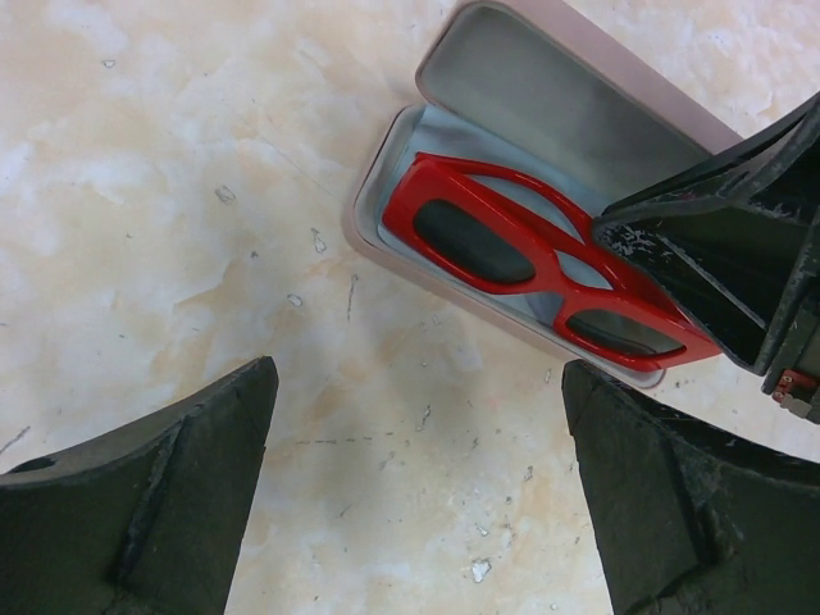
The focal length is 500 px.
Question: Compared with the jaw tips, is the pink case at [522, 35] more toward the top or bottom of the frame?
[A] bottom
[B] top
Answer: [B]

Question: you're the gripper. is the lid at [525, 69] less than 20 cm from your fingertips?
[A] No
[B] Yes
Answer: [B]

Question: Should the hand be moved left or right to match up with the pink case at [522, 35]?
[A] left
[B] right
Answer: [B]

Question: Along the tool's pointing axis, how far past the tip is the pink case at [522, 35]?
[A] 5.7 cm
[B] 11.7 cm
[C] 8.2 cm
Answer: [C]

